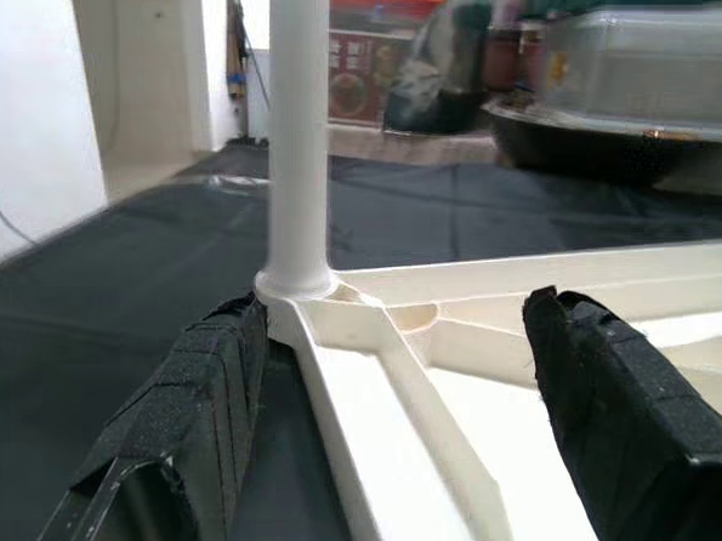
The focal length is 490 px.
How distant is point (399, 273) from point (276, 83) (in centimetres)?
14.2

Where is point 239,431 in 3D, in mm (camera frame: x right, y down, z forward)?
(-20, 27, 82)

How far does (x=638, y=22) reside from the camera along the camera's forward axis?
0.65 meters

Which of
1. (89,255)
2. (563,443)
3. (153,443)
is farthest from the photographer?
(89,255)

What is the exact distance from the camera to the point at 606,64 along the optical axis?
26.86 inches

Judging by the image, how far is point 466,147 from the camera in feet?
3.61

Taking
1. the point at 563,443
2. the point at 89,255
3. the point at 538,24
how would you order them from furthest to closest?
the point at 538,24
the point at 89,255
the point at 563,443

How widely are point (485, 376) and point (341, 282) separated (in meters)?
0.11

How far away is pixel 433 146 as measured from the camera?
1.11 meters

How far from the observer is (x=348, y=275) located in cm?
32.4

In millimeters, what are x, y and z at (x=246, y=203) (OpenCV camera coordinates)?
(-129, -76, 557)

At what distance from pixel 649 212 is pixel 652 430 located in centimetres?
68.2

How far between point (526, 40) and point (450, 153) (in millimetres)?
269

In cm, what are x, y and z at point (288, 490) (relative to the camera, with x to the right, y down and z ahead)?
(-3.0, 9.2, 20.8)

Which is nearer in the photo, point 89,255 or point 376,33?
point 89,255

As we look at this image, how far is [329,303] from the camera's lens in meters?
0.29

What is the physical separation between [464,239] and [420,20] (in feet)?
2.34

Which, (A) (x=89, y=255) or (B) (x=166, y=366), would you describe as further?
(A) (x=89, y=255)

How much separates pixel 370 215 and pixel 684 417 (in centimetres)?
49.6

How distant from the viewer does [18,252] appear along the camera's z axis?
40.0 centimetres

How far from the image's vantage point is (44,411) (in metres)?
0.24

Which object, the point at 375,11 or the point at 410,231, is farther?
the point at 375,11

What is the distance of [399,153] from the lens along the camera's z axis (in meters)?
1.12
